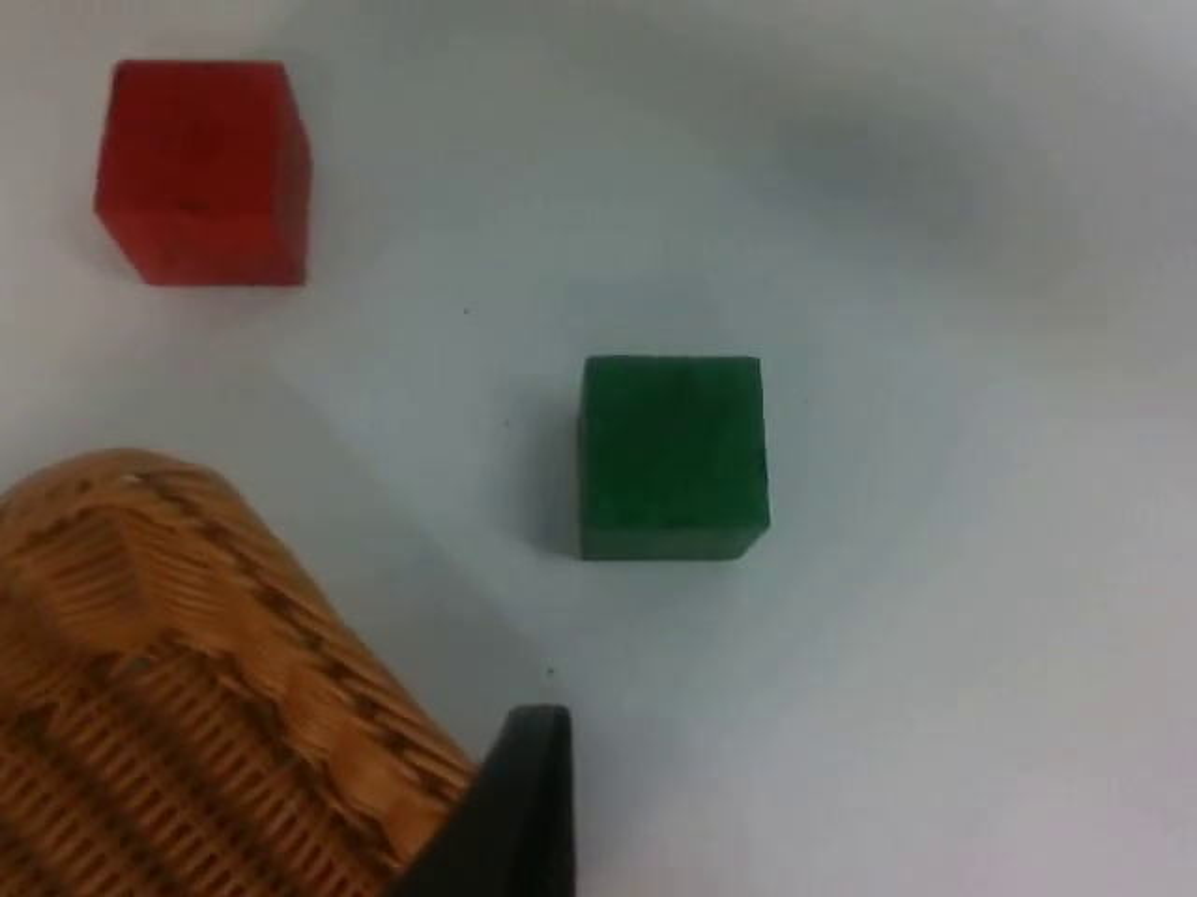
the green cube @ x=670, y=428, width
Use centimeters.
Best guess: 5.0 cm.
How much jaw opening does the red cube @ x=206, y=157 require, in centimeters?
6.3 cm or so.
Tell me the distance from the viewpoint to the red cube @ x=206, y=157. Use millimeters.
That's 324 mm.
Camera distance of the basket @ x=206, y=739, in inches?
About 12.3 in.
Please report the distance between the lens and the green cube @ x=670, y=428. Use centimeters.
That's 30.6 cm.
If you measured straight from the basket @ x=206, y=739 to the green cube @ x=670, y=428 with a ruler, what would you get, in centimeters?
My estimate is 15.1 cm.
